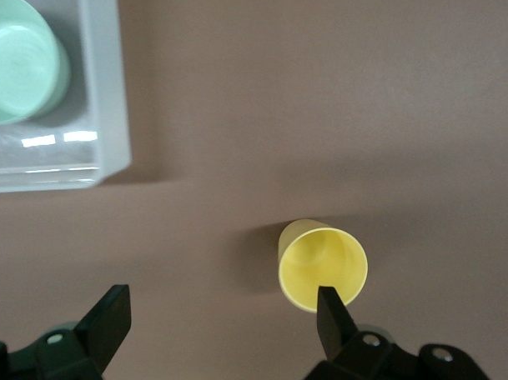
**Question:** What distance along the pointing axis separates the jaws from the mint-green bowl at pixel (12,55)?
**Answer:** 183 mm

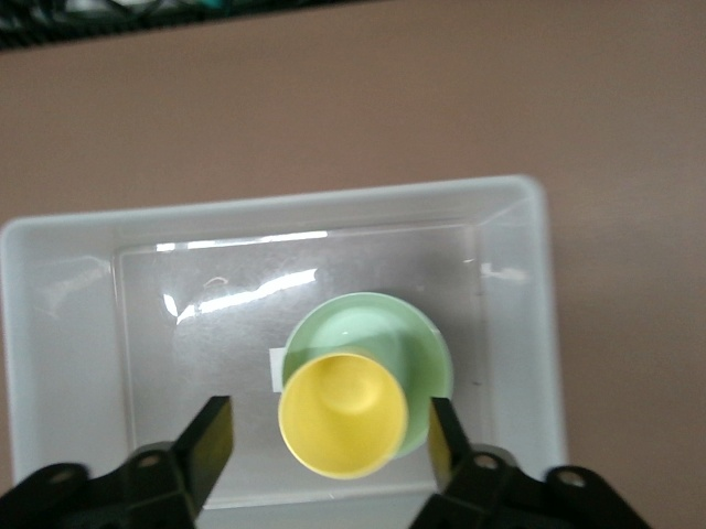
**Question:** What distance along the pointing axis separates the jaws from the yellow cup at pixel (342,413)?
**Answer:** 133 mm

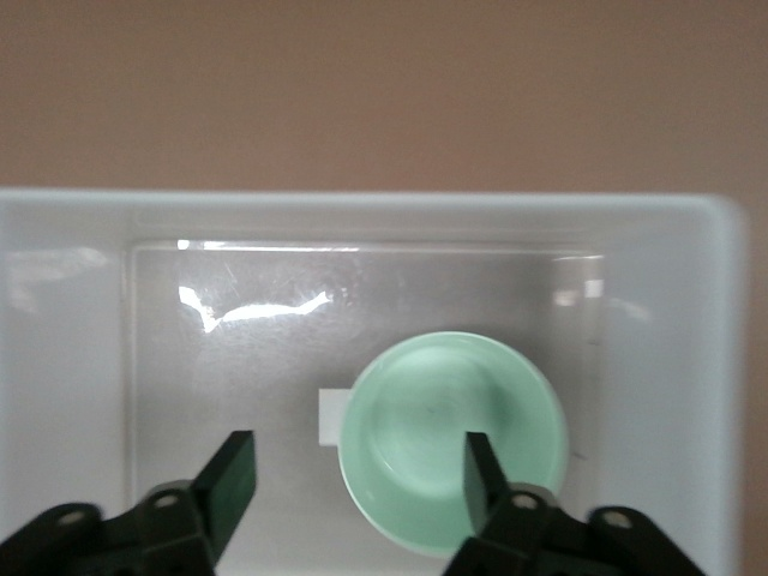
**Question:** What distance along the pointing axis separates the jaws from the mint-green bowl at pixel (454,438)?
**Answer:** 128 mm

